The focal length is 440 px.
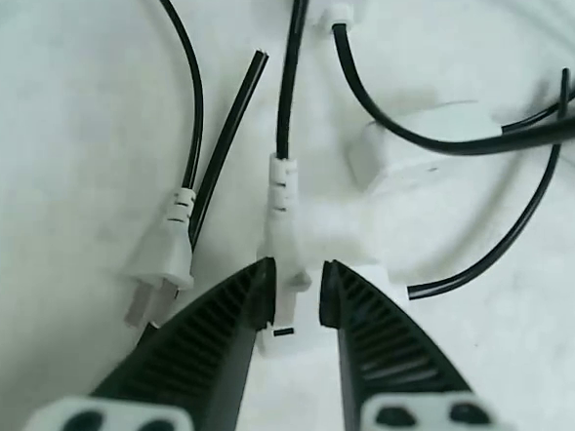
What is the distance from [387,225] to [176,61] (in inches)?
4.32

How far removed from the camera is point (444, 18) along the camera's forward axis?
199 millimetres

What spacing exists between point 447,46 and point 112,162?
0.496ft

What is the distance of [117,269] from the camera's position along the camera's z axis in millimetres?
165

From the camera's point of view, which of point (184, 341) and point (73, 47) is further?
point (73, 47)

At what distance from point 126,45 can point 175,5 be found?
1.08 inches

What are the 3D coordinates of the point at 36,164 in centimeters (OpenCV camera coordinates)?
(-9.5, -1.9, 17.2)

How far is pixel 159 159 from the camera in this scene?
0.176m

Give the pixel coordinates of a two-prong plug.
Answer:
(281, 251)

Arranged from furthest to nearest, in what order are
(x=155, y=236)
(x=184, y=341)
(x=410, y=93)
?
1. (x=410, y=93)
2. (x=155, y=236)
3. (x=184, y=341)

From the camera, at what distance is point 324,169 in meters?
0.178

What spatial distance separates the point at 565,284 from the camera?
0.570ft

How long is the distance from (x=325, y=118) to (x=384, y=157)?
0.046 metres

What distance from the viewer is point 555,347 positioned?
168 millimetres

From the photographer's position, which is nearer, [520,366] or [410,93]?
[520,366]

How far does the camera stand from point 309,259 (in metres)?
0.170

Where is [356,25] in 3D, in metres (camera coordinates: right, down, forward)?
(0.031, -0.084, 0.195)

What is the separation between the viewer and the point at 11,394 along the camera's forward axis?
0.153 metres
